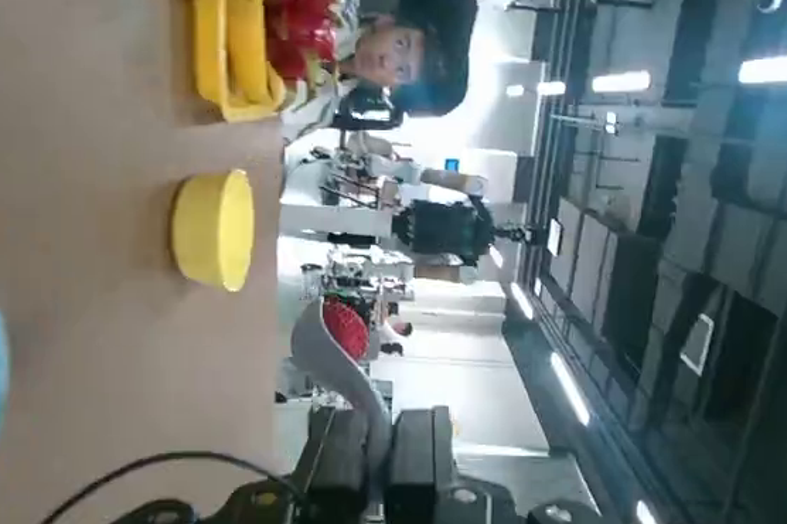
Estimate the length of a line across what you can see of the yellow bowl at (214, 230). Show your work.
True size ~ 10.2 cm
Edges: (212, 173), (212, 285)
Size in the image = 285 - 173 = 112 px
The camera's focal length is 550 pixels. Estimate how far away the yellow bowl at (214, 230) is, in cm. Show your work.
Distance = focal length * true size / size in the image = 550 * 10.2 / 112 = 50.1 cm
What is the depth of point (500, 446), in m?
6.359
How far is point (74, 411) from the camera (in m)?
0.354
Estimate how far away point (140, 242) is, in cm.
43.3
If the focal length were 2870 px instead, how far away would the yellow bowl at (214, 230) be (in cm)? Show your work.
Distance = focal length * true size / size in the image = 2870 * 10.2 / 112 = 261.4 cm
